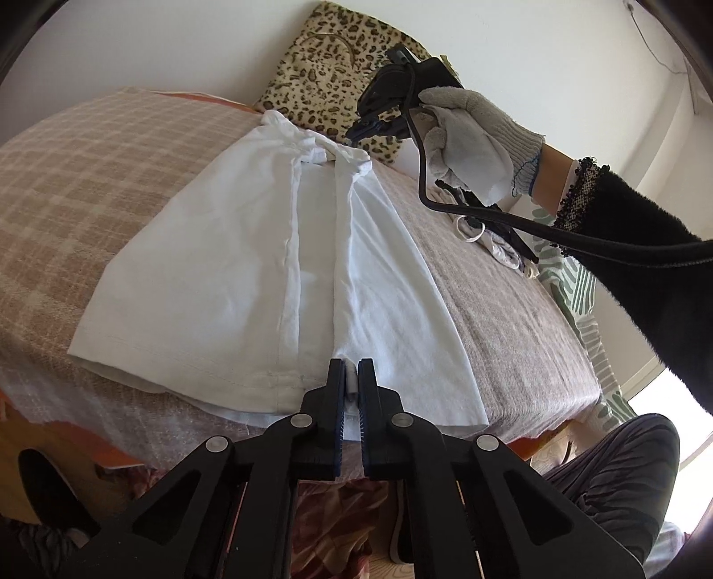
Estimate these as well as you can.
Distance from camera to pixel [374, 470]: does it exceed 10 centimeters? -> no
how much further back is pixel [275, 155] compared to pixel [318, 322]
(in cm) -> That's about 13.1 centimeters.
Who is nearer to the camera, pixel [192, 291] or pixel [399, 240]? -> Pixel [192, 291] is closer.
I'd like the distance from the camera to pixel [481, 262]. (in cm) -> The depth is 41.7 centimeters.
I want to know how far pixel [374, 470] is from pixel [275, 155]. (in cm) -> It comes to 30.7 centimeters.
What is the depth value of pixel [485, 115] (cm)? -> About 18.5 centimeters from the camera.
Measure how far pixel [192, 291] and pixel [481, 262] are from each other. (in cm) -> The distance is about 42.2 centimeters.
